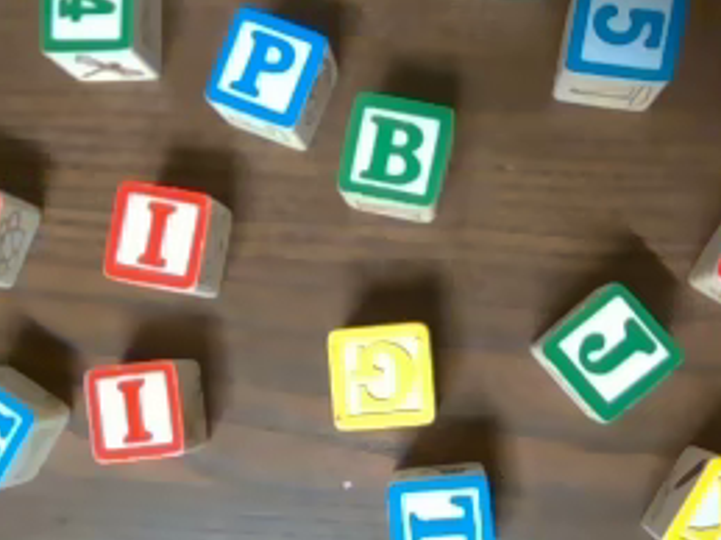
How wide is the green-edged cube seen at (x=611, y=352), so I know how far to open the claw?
31 millimeters

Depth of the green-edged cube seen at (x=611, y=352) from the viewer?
259 millimeters

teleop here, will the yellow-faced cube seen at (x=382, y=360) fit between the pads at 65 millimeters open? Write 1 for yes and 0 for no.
1

